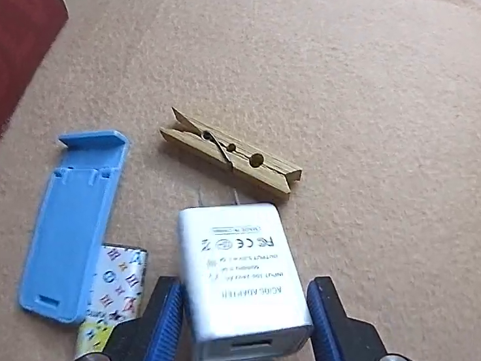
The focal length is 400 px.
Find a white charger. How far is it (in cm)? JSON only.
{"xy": [246, 303], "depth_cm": 10.7}
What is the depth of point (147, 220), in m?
0.16
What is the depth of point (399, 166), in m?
0.16
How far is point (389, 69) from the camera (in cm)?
17.9
